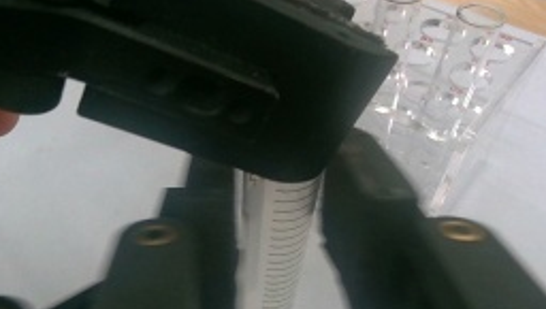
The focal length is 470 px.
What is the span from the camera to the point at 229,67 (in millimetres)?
87

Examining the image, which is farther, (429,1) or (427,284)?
(429,1)

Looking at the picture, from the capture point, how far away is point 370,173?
8.4 cm

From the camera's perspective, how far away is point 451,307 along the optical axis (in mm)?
61

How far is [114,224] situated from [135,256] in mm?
164

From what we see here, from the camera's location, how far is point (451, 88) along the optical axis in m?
0.184

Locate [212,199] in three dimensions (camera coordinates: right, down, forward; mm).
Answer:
(-11, 8, 80)

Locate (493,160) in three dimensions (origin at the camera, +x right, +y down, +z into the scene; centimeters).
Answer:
(11.8, 0.4, 25.6)

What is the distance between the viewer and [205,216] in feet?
0.254

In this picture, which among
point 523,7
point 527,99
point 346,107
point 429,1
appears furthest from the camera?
point 523,7

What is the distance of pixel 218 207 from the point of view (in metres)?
0.079

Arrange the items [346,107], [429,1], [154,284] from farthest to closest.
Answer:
[429,1], [346,107], [154,284]

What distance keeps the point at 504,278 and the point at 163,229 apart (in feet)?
0.162

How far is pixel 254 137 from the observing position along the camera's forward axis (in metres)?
0.091

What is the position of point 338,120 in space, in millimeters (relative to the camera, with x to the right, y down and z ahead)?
(12, -6, 86)

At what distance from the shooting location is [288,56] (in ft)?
0.276

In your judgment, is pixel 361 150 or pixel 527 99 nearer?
pixel 361 150

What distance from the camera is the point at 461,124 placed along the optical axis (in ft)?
0.557

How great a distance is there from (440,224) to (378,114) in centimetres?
10.9

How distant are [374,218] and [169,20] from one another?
0.164ft

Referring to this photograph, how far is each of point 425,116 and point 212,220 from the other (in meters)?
0.122

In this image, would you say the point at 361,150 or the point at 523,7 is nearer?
the point at 361,150

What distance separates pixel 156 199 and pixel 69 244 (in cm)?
4.6
